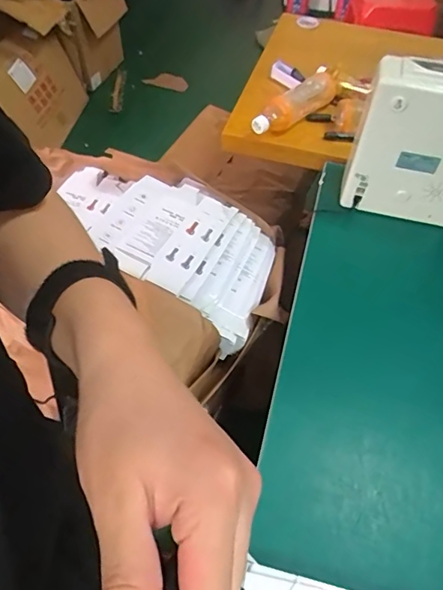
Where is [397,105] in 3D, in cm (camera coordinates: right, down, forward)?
(24.7, -26.6, 66.2)

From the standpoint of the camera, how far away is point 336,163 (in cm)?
90.1

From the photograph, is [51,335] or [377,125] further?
[377,125]

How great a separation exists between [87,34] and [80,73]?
0.183 metres

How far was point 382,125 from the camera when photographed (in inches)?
27.51

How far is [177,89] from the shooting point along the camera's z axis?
8.466 feet

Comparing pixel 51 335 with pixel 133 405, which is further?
pixel 51 335

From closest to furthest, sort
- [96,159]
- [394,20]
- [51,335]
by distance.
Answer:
[51,335], [96,159], [394,20]

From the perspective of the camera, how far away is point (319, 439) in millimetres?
614

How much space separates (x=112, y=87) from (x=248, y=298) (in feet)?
6.864

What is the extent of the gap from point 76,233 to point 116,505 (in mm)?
207

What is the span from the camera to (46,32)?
2.133 metres

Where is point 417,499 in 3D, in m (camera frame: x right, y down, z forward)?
(0.232, 0.241, 0.556)

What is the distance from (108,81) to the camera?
2455mm

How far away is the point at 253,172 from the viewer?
1.397 metres

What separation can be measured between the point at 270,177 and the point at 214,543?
128.1 cm

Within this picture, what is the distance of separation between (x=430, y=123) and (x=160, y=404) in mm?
621

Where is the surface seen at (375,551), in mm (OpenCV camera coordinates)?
(167, 279, 511)

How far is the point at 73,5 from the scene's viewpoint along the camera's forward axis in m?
2.190

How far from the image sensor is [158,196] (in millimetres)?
880

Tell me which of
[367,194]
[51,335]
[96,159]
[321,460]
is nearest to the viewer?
[51,335]

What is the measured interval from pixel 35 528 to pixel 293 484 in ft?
1.135

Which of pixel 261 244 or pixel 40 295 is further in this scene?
pixel 261 244
